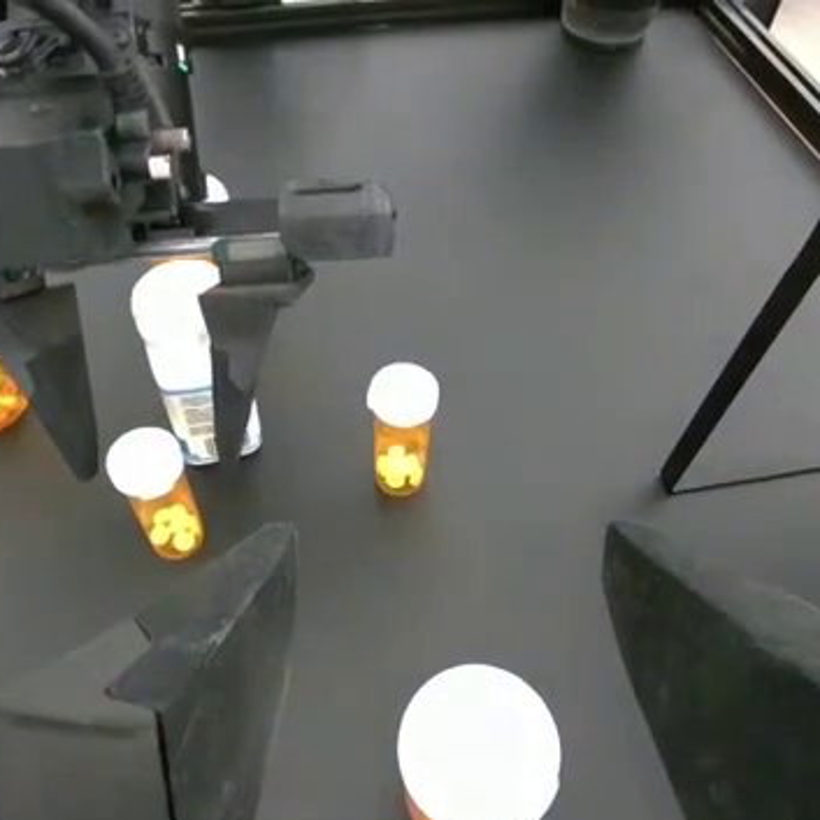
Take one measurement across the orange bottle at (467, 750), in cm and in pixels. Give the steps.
True size ≈ 4.4 cm
Edges: (398, 750), (560, 750)
Apparent size = 560 - 398 = 162 px
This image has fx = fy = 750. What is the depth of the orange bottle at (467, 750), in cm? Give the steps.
Distance from the camera = focal length · true size / apparent size = 750 · 4.4 / 162 = 20.4 cm
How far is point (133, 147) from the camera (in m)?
0.188
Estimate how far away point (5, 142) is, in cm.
16.6
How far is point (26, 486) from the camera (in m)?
0.332
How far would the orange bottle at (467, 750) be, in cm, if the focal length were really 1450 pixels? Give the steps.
Distance from the camera = focal length · true size / apparent size = 1450 · 4.4 / 162 = 39.4 cm
